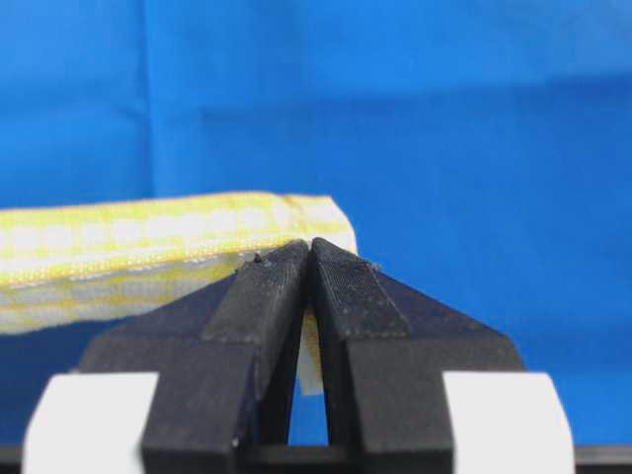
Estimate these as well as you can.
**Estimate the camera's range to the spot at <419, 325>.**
approximately 3.9 inches

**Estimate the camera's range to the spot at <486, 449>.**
approximately 2.8 inches

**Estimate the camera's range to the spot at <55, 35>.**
approximately 11.6 inches

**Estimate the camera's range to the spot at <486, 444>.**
approximately 2.8 inches

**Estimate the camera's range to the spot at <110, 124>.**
approximately 11.0 inches

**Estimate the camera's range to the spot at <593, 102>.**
approximately 11.8 inches

